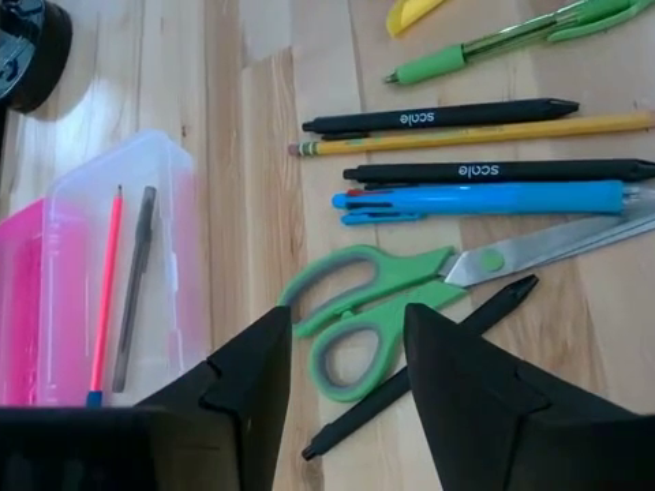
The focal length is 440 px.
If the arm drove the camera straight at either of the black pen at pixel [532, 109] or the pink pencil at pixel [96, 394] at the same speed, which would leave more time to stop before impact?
the pink pencil
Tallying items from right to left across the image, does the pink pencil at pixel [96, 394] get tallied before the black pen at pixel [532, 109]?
no
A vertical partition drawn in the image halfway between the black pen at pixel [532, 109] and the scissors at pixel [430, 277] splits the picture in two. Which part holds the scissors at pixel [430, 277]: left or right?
left
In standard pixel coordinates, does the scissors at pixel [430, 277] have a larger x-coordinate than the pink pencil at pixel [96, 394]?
yes
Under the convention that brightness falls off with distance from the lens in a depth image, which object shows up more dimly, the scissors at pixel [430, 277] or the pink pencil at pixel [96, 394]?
the pink pencil
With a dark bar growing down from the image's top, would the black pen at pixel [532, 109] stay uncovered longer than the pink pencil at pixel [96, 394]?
no
